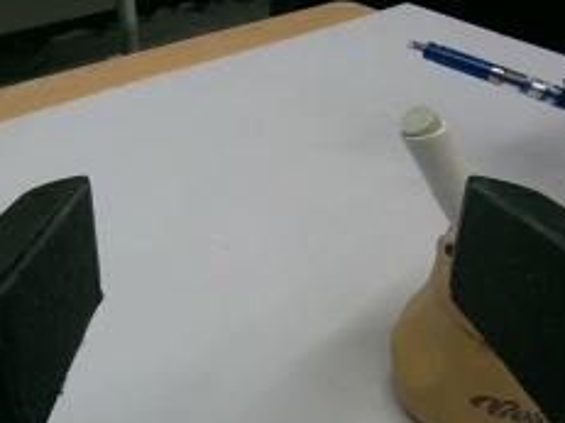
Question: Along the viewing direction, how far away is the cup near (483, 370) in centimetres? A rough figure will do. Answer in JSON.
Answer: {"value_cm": 19}

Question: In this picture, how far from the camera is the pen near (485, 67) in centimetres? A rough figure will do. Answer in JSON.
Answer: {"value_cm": 35}

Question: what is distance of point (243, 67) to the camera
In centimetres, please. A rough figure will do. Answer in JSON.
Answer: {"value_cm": 50}

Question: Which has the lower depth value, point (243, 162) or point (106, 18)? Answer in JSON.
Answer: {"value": "point (243, 162)"}

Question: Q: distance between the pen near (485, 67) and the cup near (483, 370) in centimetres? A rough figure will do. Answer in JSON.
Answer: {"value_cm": 22}

